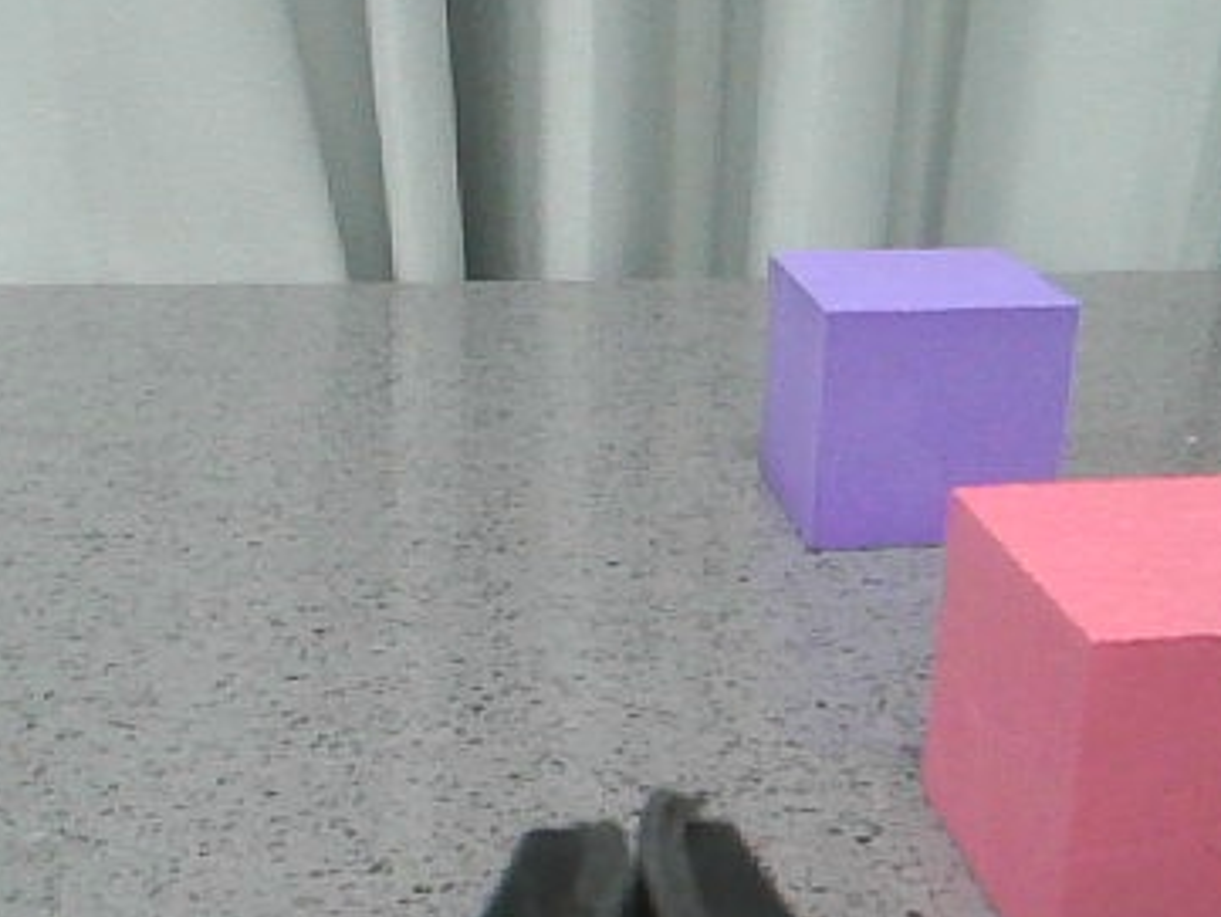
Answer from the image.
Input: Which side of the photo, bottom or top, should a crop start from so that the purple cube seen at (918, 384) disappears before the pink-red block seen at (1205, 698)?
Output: top
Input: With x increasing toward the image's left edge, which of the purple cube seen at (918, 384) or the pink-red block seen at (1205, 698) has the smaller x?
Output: the pink-red block
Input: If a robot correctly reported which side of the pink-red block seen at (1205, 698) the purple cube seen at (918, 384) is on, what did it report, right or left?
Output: left
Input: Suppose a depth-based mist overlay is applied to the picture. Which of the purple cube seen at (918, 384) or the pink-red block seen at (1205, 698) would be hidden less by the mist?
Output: the pink-red block
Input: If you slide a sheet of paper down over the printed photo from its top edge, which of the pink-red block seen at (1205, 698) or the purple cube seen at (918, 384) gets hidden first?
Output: the purple cube
